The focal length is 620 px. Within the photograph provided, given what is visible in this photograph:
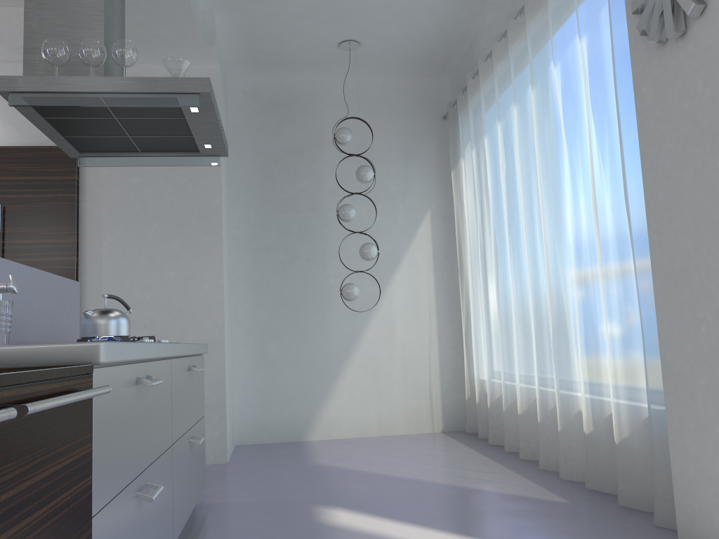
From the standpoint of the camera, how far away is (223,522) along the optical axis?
3.16 metres

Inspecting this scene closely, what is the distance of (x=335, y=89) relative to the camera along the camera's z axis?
6.15 m

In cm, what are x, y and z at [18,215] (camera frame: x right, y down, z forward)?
(-260, -42, 475)

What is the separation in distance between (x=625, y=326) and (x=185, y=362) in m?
2.16

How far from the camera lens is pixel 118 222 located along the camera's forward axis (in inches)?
193

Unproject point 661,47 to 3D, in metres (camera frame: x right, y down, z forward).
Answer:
(1.26, -0.93, 2.60)

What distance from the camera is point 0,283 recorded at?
212cm

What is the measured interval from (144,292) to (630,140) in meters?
3.61

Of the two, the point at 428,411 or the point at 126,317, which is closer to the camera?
the point at 126,317

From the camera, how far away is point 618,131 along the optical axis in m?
3.16

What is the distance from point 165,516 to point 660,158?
2469 mm

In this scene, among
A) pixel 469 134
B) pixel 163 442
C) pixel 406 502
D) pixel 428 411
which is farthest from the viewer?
pixel 428 411

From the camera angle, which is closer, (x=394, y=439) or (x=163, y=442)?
(x=163, y=442)

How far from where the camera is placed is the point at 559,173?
3.79m

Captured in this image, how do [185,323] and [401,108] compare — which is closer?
[185,323]

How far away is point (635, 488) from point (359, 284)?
3342 mm

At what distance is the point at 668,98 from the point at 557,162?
124 cm

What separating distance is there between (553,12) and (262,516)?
3286 mm

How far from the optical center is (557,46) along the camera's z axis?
366 cm

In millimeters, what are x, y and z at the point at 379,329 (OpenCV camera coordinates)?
(190, 570, 5915)

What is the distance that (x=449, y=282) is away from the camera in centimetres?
605

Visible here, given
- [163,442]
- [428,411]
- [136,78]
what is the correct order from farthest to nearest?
[428,411] → [136,78] → [163,442]

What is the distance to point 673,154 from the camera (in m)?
2.54
